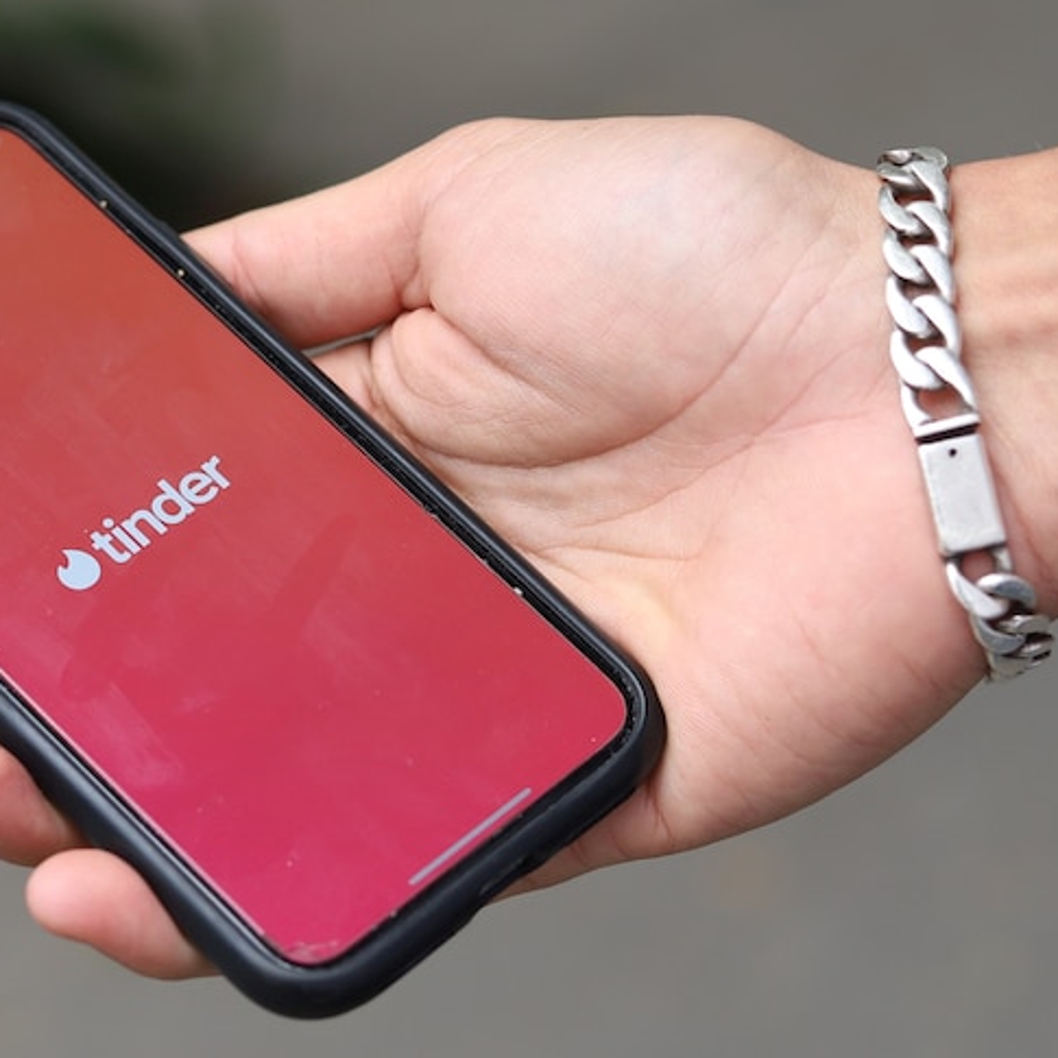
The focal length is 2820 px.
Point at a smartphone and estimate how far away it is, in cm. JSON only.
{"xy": [151, 557], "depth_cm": 41.8}
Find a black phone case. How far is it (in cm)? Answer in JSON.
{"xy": [35, 740], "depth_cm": 40.4}
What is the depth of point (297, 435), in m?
0.429
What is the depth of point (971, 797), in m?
0.574
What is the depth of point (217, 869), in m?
0.397
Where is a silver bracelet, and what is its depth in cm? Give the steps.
Location: (950, 413)
Endpoints: (893, 151), (1006, 675)
Apparent size = sqrt((1006 - 893)^2 + (675 - 151)^2) = 536 px
True size ≈ 7.7 cm
Distance = focal length * true size / apparent size = 2820 * 7.7 / 536 = 40.5 cm
